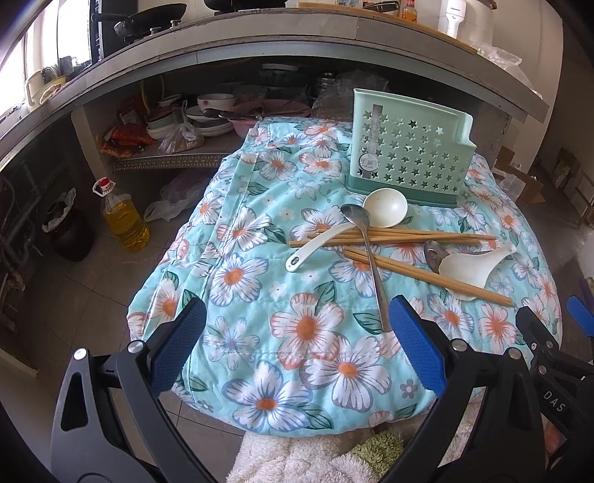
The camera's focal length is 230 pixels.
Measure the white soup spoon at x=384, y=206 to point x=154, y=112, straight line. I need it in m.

1.008 m

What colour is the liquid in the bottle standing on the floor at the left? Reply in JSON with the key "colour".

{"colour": "yellow"}

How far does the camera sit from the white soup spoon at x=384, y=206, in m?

0.283 m

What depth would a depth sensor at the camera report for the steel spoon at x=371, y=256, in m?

0.233 m

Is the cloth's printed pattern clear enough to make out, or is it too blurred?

The printed pattern is clear enough to make out.

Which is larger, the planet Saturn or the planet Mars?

Saturn is much larger than Mars.

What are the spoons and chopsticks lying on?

A flower-patterned cloth

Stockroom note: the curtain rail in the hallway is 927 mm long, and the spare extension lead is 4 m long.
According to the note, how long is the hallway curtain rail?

927 mm

